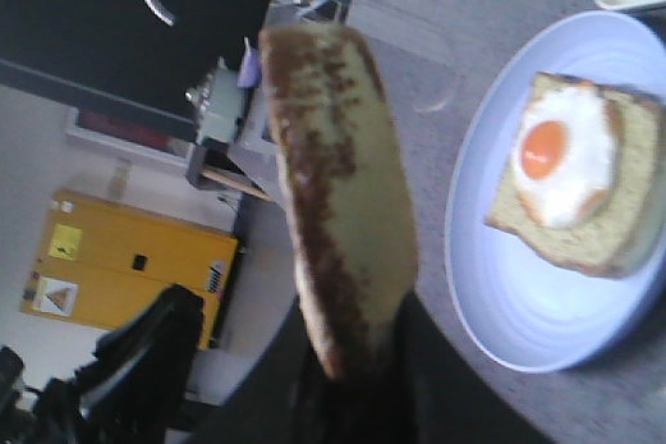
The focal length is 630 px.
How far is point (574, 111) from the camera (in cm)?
37.3
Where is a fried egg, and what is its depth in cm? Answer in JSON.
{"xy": [563, 154], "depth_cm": 36.8}
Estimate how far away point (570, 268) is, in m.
0.355
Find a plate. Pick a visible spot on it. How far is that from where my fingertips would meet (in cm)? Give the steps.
Where the fingertips would meet: pixel (361, 337), depth: about 11.7 cm
Plate: pixel (541, 316), depth: about 39.4 cm
Forward = object depth - fingertip depth = 39.4 - 11.7 = 27.7 cm
Right of the fingertips: about 11.9 cm
Down from the fingertips: about 6.3 cm
Distance = sqrt(forward^2 + right^2 + down^2) = sqrt(27.7^2 + 11.9^2 + 6.3^2) = 30.8 cm
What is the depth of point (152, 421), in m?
0.423
